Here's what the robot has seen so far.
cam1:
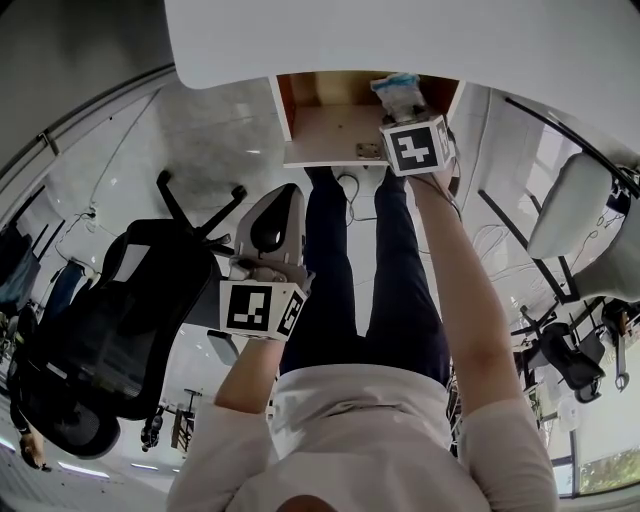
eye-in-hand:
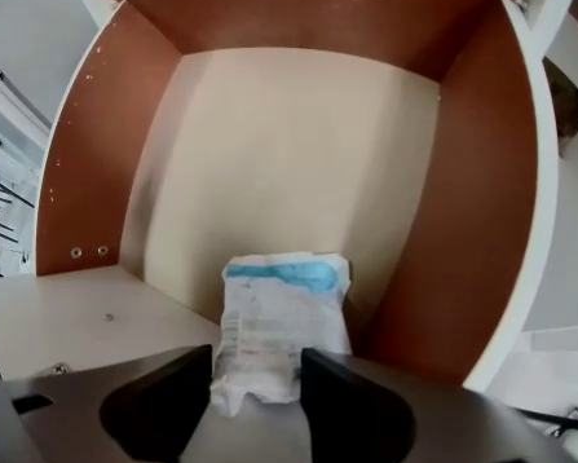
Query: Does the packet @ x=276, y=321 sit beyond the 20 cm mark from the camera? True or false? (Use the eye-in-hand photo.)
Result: false
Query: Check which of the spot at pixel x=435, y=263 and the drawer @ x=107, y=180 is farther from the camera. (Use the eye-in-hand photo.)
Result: drawer @ x=107, y=180
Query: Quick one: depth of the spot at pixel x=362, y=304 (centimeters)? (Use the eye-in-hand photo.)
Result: 13.9
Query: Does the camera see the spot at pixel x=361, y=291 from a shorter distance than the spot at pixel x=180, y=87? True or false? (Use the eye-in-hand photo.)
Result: true
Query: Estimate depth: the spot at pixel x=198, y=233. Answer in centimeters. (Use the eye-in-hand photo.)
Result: 16.3
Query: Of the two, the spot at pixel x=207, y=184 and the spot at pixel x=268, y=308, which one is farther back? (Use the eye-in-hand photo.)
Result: spot at pixel x=207, y=184
